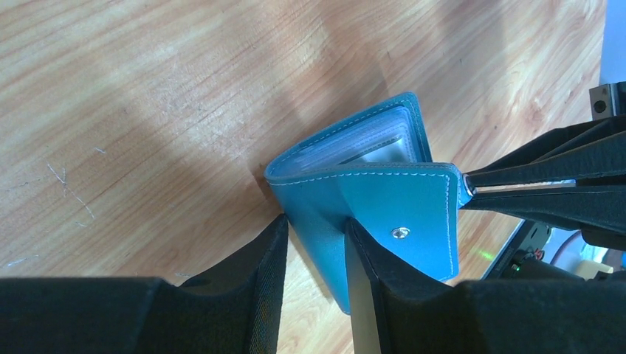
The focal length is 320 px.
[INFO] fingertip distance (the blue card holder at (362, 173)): 1.5 in
